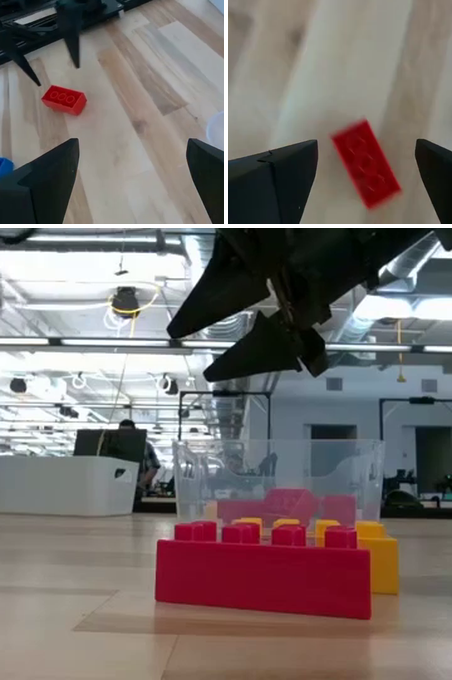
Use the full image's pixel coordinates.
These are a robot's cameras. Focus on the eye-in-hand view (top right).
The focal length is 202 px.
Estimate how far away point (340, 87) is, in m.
0.178
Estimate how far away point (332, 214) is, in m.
0.168
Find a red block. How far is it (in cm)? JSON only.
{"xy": [365, 163], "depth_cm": 15.5}
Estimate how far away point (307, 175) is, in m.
0.088
